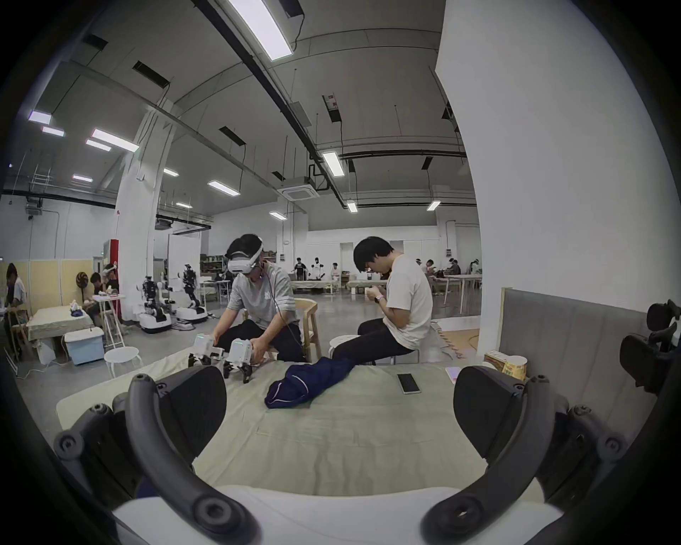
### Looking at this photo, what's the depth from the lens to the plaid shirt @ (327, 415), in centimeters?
Plaid shirt not found.

